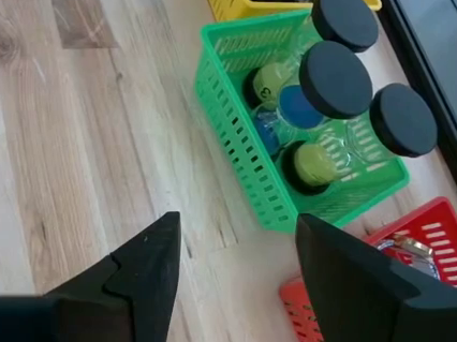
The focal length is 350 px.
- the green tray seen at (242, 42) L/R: right
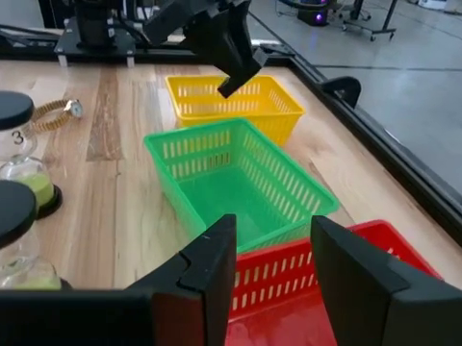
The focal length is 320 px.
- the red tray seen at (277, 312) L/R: right
